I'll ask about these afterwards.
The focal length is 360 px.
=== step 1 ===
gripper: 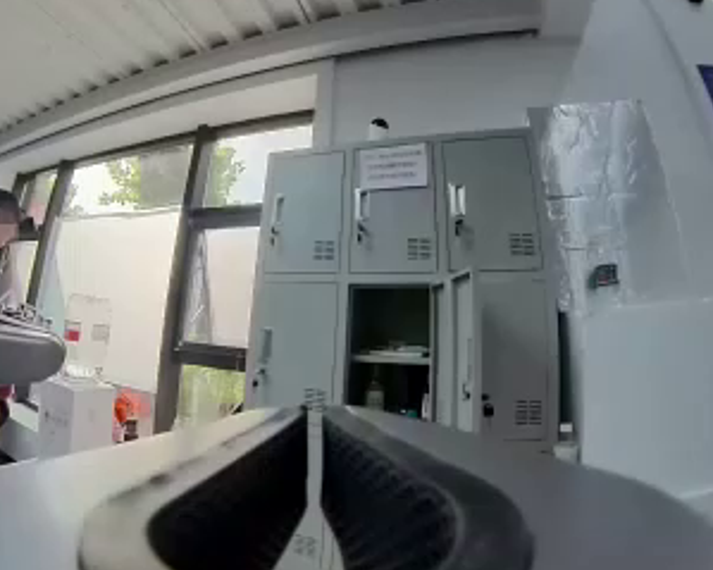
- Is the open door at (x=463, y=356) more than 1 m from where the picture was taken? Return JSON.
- {"value": false}
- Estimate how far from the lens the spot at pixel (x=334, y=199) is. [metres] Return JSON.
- {"value_m": 1.13}
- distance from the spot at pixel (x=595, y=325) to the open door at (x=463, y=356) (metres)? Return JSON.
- {"value_m": 0.35}
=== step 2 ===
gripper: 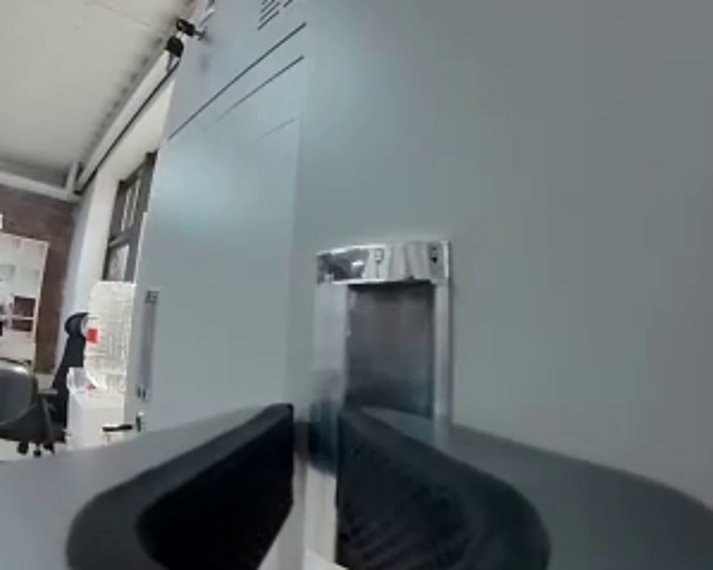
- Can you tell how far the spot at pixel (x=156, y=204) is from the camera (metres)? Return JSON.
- {"value_m": 0.35}
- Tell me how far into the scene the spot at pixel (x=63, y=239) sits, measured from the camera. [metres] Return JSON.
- {"value_m": 3.33}
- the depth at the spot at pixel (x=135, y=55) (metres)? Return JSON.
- {"value_m": 1.84}
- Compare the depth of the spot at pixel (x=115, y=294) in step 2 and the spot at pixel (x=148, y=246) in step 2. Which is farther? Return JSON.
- {"value": "spot at pixel (x=115, y=294) in step 2"}
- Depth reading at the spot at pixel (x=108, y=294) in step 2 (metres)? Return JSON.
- {"value_m": 1.26}
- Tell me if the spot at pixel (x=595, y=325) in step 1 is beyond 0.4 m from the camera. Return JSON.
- {"value": true}
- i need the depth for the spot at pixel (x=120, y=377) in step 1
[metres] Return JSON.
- {"value_m": 2.11}
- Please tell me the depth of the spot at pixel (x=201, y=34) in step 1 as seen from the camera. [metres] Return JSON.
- {"value_m": 1.71}
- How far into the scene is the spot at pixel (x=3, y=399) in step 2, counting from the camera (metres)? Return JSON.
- {"value_m": 0.11}
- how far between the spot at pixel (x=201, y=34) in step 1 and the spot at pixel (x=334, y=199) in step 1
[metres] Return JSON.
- {"value_m": 1.59}
